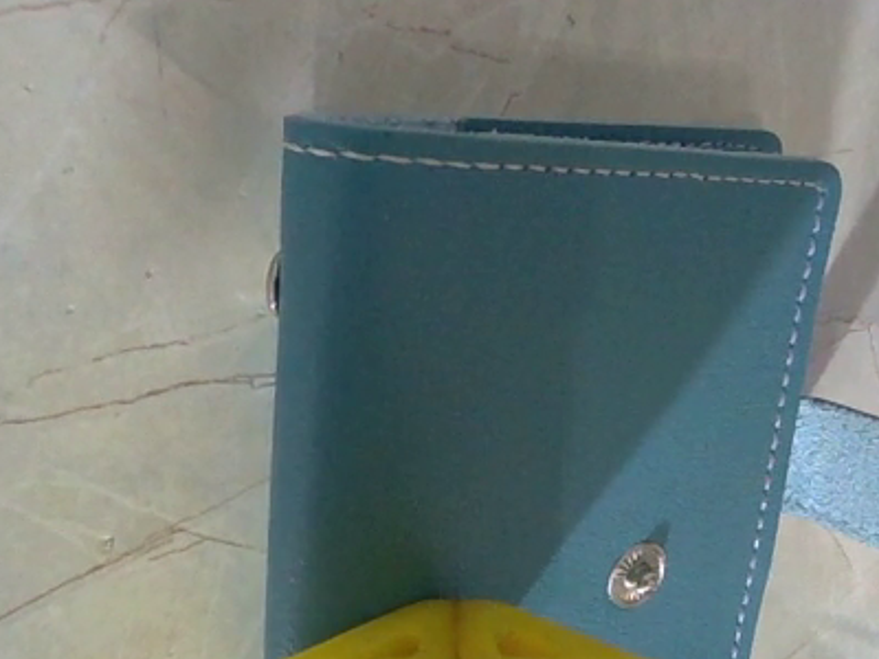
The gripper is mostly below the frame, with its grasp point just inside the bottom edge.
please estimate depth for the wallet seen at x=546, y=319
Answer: About 87 mm.
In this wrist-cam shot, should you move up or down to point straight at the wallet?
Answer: Up.
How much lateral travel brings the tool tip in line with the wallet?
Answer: Right 9 mm.
